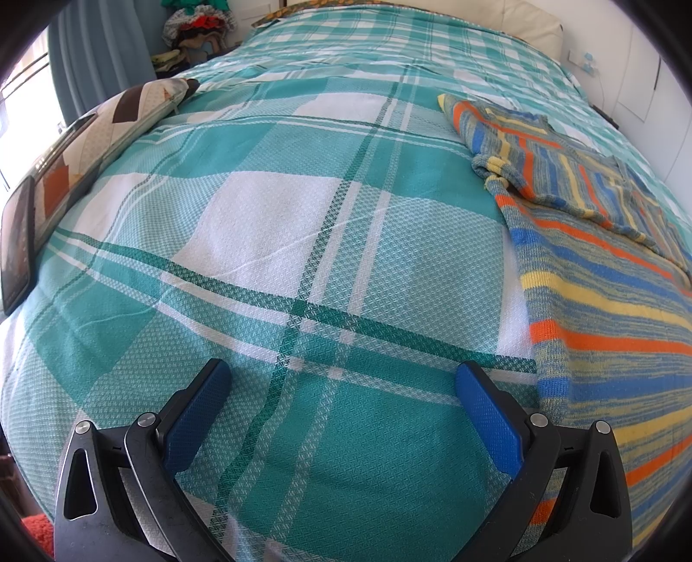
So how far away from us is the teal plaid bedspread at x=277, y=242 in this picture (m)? 0.118 m
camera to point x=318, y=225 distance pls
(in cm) 12.3 cm
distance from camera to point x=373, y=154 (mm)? 159 mm
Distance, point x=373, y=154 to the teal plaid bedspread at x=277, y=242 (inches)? 3.7 in
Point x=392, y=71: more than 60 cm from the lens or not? no
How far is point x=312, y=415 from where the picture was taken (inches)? 3.1 in
